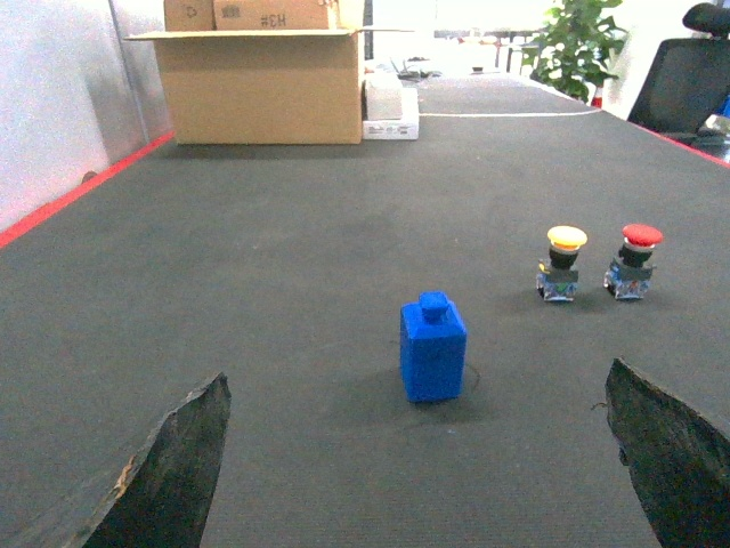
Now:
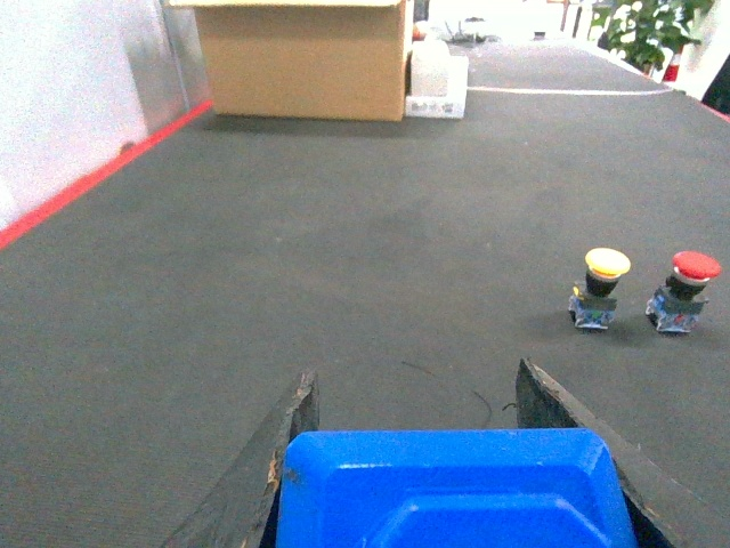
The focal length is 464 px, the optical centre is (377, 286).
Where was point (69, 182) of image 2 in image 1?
[30, 209]
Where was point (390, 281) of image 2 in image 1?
[369, 275]
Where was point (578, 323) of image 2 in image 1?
[547, 297]
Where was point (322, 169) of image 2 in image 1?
[289, 186]
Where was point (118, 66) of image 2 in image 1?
[78, 97]
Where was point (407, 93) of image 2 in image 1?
[364, 117]
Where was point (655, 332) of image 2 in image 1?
[614, 300]
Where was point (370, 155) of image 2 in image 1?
[334, 173]
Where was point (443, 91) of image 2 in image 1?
[397, 115]
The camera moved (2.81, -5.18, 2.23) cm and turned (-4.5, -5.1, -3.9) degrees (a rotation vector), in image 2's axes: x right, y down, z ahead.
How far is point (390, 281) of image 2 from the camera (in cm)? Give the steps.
Match in image 1: (369, 275)
Lens distortion: small
Without the rotation = (369, 275) rotated by (4.5, 5.1, 3.9) degrees = (412, 239)
Shift in y = 239 - 281 = -42 px
Pixels from centre = 239 - 286 = -47 px
Depth = (focal length * move down - pixels from centre * move ahead) / shift = (464 * (-5.18) - (-47) * 2.23) / (-42) = (-2403.52 - (-104.81)) / (-42) = -2298.71 / (-42) = 54.7 cm
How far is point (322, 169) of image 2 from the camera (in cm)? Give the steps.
Match in image 1: (289, 186)
Lens distortion: small
Without the rotation = (289, 186) rotated by (4.5, 5.1, 3.9) degrees = (338, 144)
Shift in y = 144 - 169 = -25 px
Pixels from centre = 144 - 286 = -142 px
Depth = (focal length * move down - pixels from centre * move ahead) / shift = (464 * (-5.18) - (-142) * 2.23) / (-25) = (-2403.52 - (-316.66)) / (-25) = -2086.86 / (-25) = 83.5 cm
